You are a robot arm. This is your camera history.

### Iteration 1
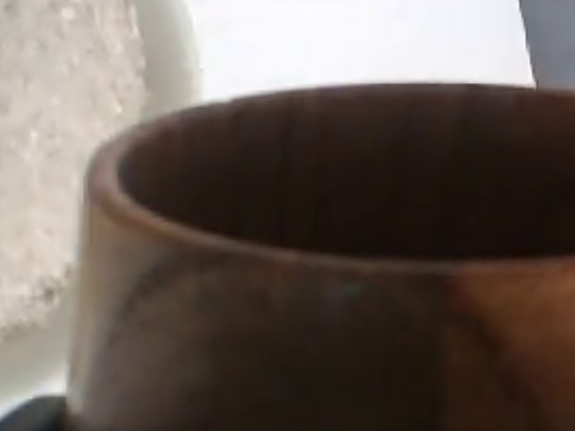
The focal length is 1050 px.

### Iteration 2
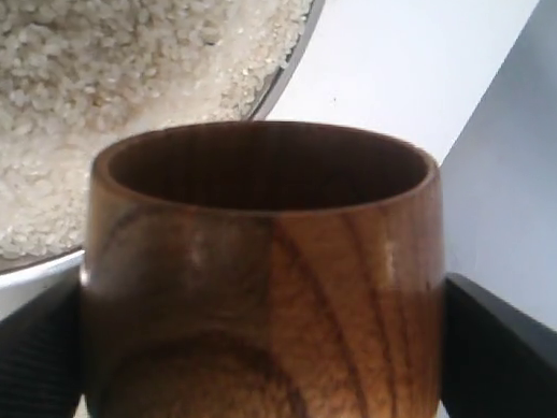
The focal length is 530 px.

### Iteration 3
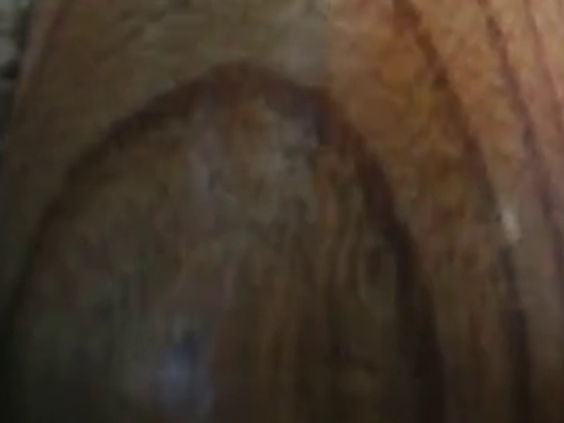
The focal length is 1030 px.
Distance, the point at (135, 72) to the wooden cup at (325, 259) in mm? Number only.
23

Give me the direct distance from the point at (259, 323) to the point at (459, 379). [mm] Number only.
16

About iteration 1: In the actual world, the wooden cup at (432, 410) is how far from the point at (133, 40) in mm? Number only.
194

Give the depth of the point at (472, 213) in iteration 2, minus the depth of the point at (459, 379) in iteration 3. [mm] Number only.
554

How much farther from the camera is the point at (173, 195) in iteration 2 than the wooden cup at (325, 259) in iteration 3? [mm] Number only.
49

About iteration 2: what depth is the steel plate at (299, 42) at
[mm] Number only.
206

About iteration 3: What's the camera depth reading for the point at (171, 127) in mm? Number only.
85

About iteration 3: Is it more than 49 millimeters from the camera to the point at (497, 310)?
Yep.

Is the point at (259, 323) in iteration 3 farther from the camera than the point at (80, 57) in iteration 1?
Nope.

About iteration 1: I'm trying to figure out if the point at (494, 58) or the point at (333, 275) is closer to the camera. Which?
point at (333, 275)

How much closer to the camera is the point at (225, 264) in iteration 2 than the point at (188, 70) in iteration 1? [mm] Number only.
184

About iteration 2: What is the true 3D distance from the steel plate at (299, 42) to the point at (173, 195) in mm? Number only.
103

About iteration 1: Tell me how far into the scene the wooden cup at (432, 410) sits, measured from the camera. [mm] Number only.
75

